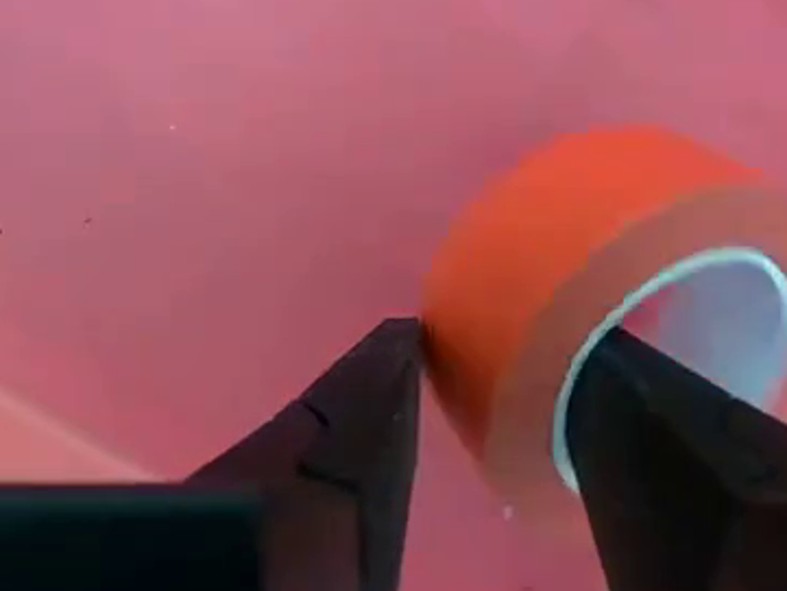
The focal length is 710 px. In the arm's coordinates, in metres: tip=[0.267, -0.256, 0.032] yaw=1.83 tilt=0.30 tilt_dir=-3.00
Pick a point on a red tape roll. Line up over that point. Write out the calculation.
Red tape roll: pixel (591, 291)
Where the gripper would land: (484, 337)
Offset right in the picture ≈ 0.011 m
Offset up in the picture ≈ 0.011 m
Picture right, in the arm's axes = (cos(yaw), sin(yaw)) = (cos(1.83), sin(1.83)) = (-0.256, 0.967)
Picture up, in the arm's axes = (-sin(yaw), cos(yaw)) = (-0.967, -0.256)
Move = offset right * picture right + offset up * picture up = 0.011 * (-0.256, 0.967) + 0.011 * (-0.967, -0.256) = (-0.013, 0.008) m
New position = tip + move = (0.267, -0.256) + (-0.013, 0.008) = (0.254, -0.248) m
Distance to move = sqrt((-0.013)^2 + 0.008^2) = 0.015 m
Already lined up (within 0.02 m)? 0.015 < 0.02, so yes
